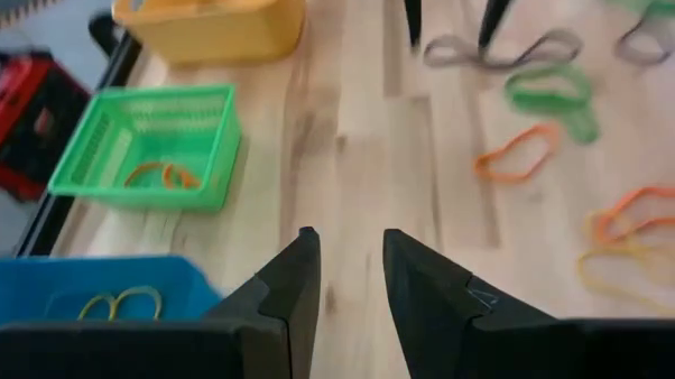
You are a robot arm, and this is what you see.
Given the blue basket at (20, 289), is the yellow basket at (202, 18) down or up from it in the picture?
Up
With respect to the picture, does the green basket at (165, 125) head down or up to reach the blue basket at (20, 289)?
Down
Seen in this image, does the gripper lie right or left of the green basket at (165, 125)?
Right
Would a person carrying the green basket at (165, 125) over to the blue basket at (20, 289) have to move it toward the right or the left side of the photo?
Left
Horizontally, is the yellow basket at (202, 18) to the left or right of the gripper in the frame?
Left
